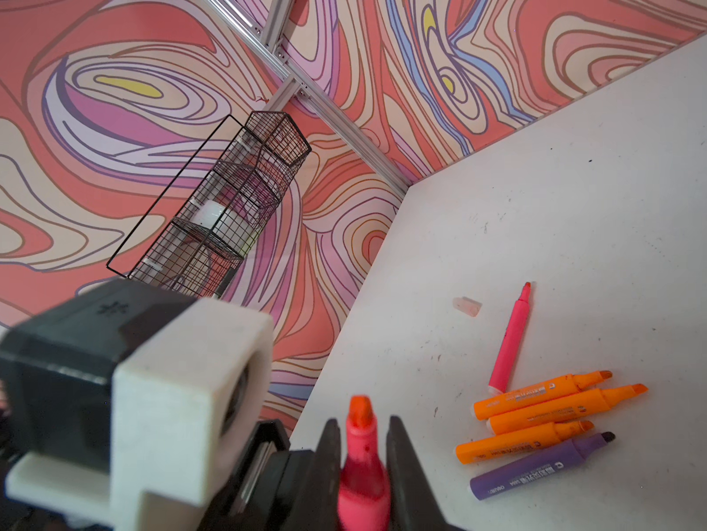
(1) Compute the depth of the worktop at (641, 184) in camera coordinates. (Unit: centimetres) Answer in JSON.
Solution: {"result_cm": 29.6}
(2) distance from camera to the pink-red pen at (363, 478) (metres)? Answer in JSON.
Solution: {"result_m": 0.068}
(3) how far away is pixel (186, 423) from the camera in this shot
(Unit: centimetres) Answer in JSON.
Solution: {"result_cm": 5.8}
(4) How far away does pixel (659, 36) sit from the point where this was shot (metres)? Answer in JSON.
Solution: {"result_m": 0.378}
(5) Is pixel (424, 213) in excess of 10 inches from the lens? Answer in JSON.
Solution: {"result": true}
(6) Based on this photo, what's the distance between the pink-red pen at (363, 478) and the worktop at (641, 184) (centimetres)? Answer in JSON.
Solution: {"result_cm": 39.0}
